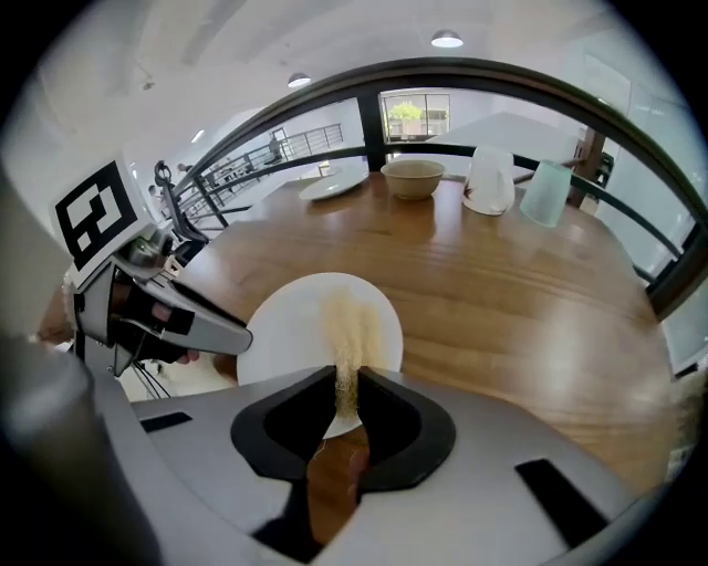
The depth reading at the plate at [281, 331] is 15.4 centimeters.
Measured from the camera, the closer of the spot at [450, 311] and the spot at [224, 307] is the spot at [450, 311].
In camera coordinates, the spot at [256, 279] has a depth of 22.4 centimeters.
